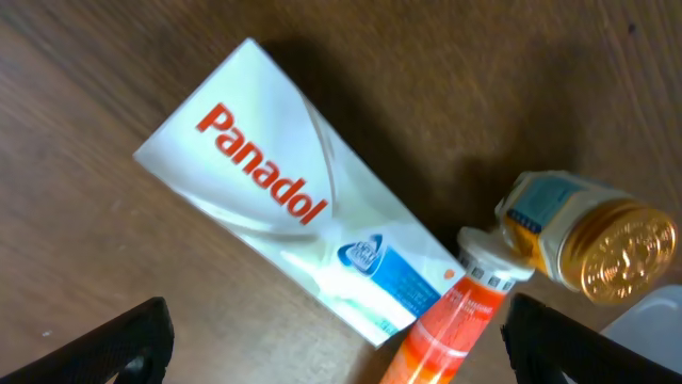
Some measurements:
The white Panadol box at (245,150) lies roughly 6 cm from the fingertips.
In the photo, the white cap at (482,244) is found to the right of the gripper.
The forward distance from the fingertips along the gripper's axis to the white cap at (482,244) is 5 cm.
